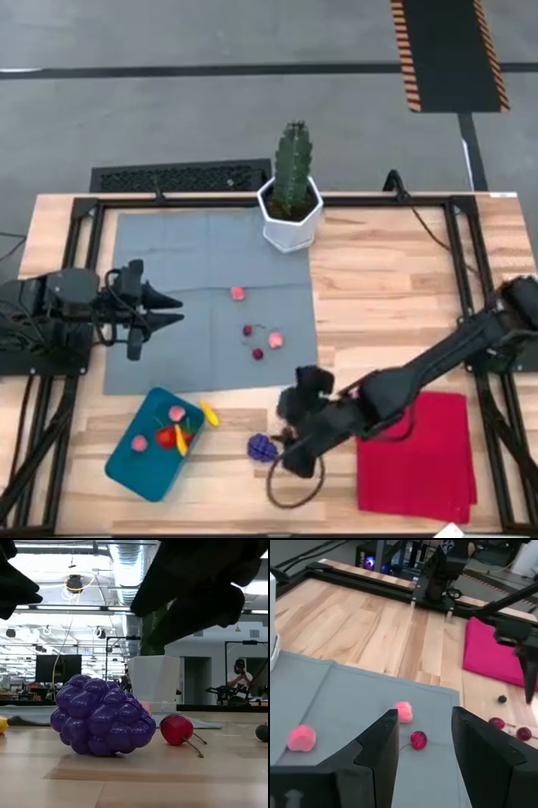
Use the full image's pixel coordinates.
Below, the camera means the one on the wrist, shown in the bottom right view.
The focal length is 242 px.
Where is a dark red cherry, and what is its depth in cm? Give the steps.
Pixel: (418, 740)
Edge pixels: (419, 730), (419, 750)
Size in the image = 750 - 730 = 20 px
Physical size ≈ 2.5 cm
Depth = focal length · physical size / size in the image = 242 · 2.5 / 20 = 30.2 cm
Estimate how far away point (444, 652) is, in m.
0.536
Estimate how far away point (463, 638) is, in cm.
60.4
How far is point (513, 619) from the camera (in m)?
0.726
